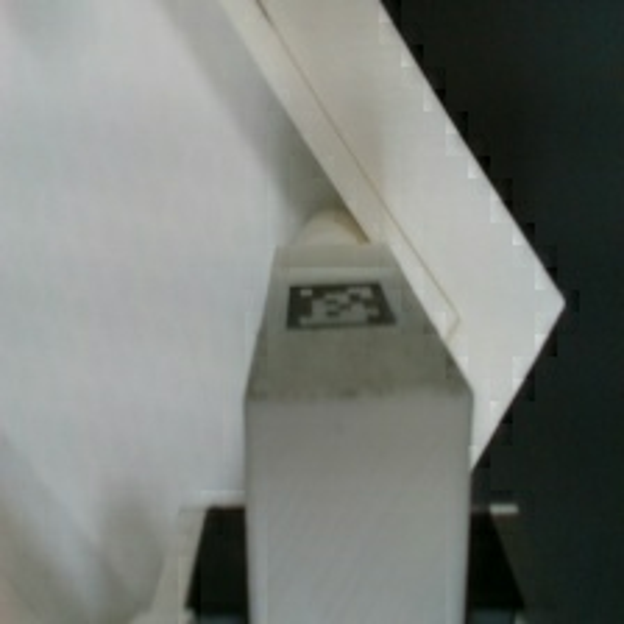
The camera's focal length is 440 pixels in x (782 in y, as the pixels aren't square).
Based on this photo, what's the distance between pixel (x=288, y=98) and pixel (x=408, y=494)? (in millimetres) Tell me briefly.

Between pixel (x=288, y=98) and pixel (x=408, y=494), the distance is 75 millimetres.

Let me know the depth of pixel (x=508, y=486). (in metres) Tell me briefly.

Along the camera's viewing axis, pixel (x=508, y=486) is 0.159 metres out.

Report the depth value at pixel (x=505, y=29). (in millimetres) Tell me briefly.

The distance from the camera to pixel (x=505, y=29) is 138 millimetres.

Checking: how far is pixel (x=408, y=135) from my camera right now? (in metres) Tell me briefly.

The camera is separated from pixel (x=408, y=135) by 0.119 metres.

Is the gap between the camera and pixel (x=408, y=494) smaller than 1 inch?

No.

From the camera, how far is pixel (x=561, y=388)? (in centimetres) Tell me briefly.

Along the camera's viewing axis, pixel (x=561, y=388) is 15.3 centimetres out.

